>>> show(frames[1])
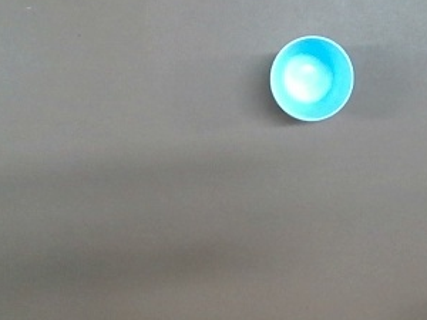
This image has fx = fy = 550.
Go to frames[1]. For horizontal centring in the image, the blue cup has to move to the left.
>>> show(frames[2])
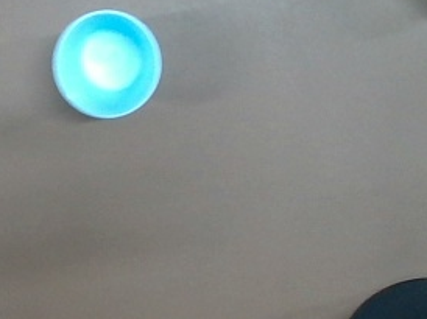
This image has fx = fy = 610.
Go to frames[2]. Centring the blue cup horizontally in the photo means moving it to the right.
